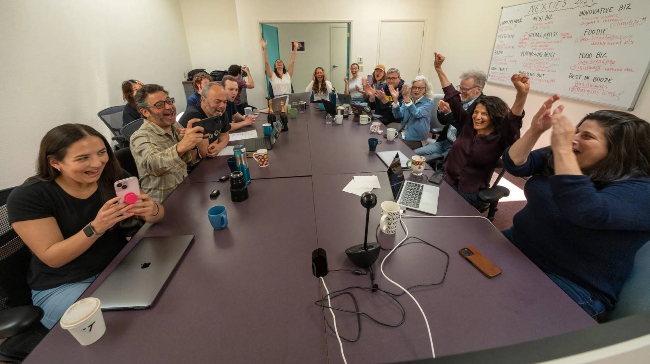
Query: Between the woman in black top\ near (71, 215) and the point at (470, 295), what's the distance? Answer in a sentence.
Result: From the woman in black top\ near (71, 215) to the point at (470, 295) it is 141.4 cm.
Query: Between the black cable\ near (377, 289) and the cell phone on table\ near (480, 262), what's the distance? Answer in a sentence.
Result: From the black cable\ near (377, 289) to the cell phone on table\ near (480, 262) it is 37.8 cm.
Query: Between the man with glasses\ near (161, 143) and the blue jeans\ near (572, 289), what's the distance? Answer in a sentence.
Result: From the man with glasses\ near (161, 143) to the blue jeans\ near (572, 289) it is 197.7 cm.
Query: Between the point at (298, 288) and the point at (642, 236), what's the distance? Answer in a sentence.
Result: From the point at (298, 288) to the point at (642, 236) it is 112.8 cm.
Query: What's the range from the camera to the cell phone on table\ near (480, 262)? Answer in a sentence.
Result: The cell phone on table\ near (480, 262) lies at roughly 112.1 cm from the camera.
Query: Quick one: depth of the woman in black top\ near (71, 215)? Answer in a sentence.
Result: The picture puts the woman in black top\ near (71, 215) at a depth of 122.0 cm.
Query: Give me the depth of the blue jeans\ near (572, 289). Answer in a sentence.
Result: In camera coordinates, the blue jeans\ near (572, 289) has a depth of 117.7 cm.
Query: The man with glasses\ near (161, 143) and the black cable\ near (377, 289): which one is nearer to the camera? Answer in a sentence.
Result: Between the man with glasses\ near (161, 143) and the black cable\ near (377, 289), the one more in the foreground is the black cable\.
